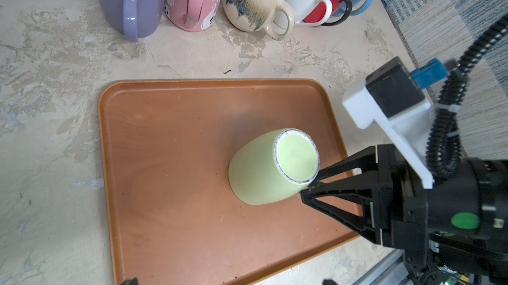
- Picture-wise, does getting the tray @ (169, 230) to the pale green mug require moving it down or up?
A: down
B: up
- B
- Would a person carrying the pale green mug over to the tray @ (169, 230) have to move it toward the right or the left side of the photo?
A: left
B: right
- A
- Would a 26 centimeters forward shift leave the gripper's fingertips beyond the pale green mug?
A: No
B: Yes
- B
